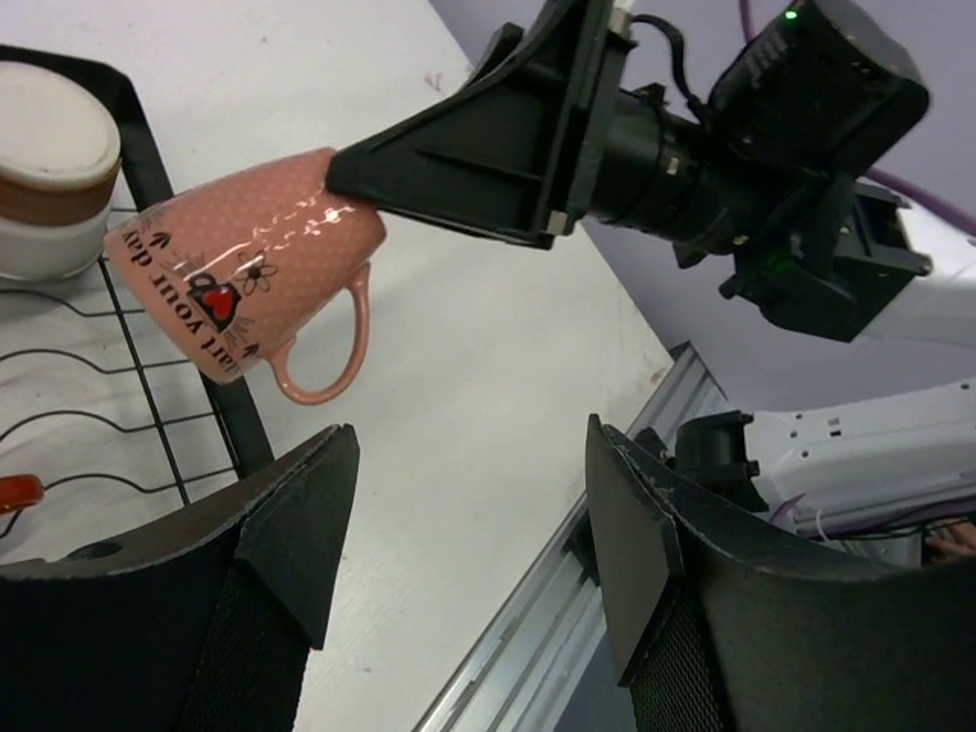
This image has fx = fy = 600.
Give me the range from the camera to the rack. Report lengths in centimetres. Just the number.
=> 32.5
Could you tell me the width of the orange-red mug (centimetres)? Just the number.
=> 8.7
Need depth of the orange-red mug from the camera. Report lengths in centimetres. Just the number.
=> 20.5
